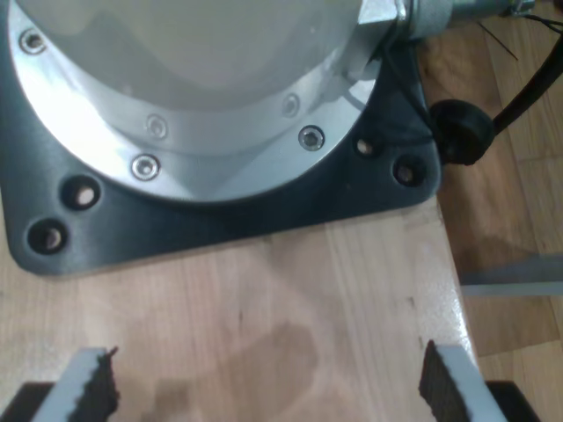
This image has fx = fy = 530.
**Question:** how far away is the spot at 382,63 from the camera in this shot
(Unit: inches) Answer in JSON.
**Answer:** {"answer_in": 6.1}

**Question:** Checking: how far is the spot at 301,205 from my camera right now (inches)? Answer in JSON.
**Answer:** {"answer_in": 6.7}

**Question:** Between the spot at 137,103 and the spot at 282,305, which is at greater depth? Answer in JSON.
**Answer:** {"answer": "spot at 282,305"}

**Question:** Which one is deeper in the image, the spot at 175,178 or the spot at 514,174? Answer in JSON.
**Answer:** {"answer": "spot at 514,174"}

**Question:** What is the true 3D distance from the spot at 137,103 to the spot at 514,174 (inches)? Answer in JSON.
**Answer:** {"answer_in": 41.7}

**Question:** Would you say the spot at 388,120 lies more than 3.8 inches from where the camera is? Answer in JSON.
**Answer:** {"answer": true}

